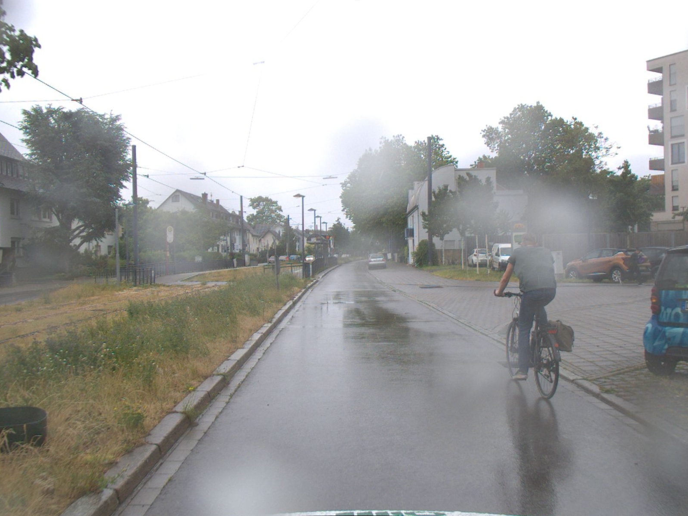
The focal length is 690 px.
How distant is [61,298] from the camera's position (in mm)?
26307

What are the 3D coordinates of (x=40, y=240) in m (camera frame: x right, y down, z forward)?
(-22.04, -1.23, 50.76)

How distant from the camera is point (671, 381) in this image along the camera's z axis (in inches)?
308

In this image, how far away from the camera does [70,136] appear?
50.4m

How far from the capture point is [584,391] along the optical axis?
7087 millimetres

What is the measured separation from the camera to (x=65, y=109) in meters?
53.4

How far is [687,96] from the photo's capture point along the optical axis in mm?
76681

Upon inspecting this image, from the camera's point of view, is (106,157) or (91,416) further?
(106,157)

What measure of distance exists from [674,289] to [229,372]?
533cm

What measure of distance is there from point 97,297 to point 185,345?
68.8ft

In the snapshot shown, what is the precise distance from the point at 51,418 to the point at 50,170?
1962 inches

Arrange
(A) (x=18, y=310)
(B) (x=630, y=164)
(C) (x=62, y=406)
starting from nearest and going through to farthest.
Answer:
1. (C) (x=62, y=406)
2. (A) (x=18, y=310)
3. (B) (x=630, y=164)

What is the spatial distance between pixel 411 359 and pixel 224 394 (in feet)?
11.5

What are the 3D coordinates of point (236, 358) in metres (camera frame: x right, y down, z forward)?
(-1.46, 1.31, 9.47)

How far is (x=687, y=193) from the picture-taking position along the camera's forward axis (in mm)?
77044

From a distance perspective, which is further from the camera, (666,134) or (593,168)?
(666,134)

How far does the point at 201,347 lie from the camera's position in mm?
9352

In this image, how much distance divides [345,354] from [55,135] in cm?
4517

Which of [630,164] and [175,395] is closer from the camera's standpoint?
[175,395]

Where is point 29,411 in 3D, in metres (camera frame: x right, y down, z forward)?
(-2.46, 1.15, 5.50)

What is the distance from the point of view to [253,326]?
13.3m

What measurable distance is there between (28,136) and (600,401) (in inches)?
2021

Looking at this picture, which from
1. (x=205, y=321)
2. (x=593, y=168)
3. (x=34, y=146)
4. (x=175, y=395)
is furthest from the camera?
(x=593, y=168)
